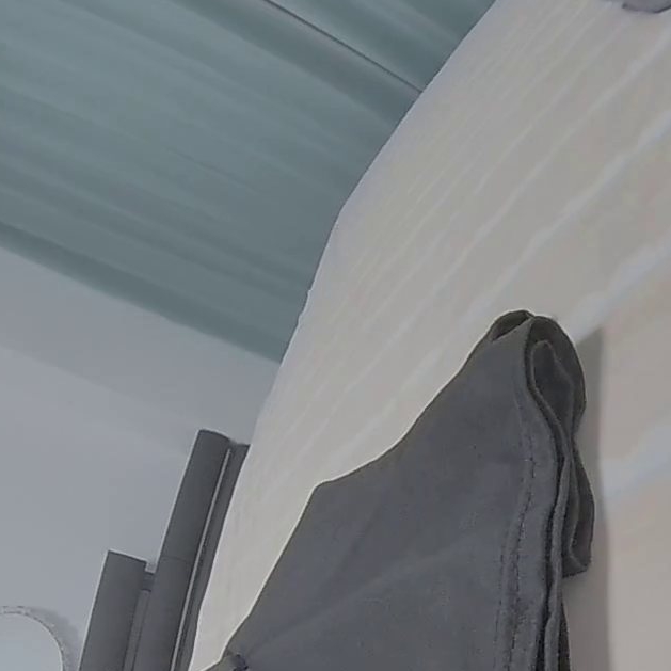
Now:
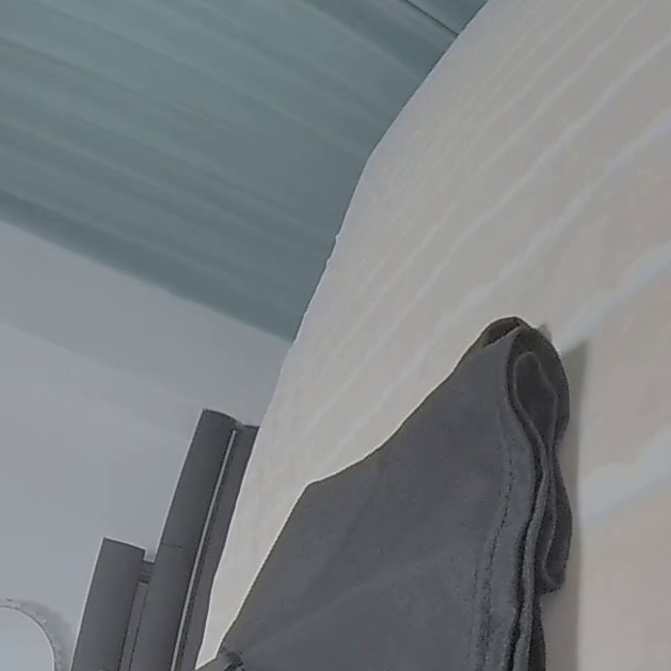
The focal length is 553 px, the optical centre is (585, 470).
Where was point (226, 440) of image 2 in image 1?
[222, 457]
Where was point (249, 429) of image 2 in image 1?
[241, 447]
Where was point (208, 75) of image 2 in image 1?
[193, 124]
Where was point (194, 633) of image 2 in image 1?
[189, 641]
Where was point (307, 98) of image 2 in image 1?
[286, 146]
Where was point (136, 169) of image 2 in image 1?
[130, 207]
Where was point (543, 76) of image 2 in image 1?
[413, 239]
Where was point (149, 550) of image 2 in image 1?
[150, 562]
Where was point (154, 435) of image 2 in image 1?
[153, 453]
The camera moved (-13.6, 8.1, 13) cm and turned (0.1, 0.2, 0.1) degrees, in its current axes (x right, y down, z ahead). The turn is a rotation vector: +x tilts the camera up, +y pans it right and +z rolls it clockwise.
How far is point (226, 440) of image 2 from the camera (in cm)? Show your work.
In image 1: (222, 457)
Lens distortion: too large to triangulate
Depth by eye ≈ 206.3 cm
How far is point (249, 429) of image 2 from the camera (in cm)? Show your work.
In image 1: (241, 447)
Lens distortion: too large to triangulate
Depth by eye ≈ 213.6 cm
